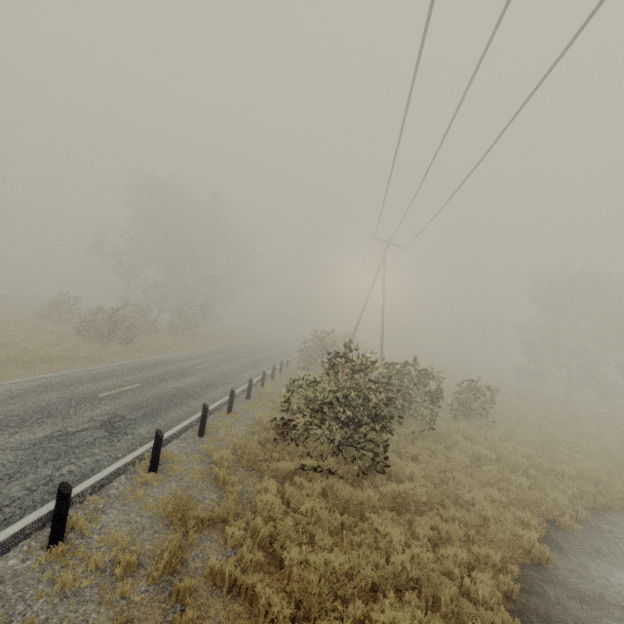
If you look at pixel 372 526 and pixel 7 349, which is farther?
pixel 7 349

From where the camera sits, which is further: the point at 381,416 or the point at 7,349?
the point at 7,349

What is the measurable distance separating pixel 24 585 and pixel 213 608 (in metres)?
2.62

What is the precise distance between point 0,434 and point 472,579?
11.0 metres

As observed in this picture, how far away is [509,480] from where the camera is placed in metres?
10.2

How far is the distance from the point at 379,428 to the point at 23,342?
71.2ft

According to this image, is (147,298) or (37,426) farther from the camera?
(147,298)

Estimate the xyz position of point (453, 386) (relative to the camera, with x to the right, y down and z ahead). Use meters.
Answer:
(13.29, 6.99, 29.23)

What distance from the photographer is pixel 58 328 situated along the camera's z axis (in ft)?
83.8

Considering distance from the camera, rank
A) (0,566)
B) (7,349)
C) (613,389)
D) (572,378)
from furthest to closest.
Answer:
(572,378) > (613,389) > (7,349) > (0,566)

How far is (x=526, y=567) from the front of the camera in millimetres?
6691

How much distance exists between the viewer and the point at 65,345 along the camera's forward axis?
746 inches

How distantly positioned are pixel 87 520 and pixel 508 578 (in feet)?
25.9

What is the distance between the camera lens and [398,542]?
19.8 feet

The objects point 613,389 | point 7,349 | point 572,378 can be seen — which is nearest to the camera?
point 7,349

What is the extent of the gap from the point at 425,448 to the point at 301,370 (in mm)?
11687

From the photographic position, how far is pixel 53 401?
10250 mm

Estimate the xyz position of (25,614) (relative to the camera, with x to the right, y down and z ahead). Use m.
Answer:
(-3.64, 3.85, 3.97)

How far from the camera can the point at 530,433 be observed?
16.6 m

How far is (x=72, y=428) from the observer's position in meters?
8.61
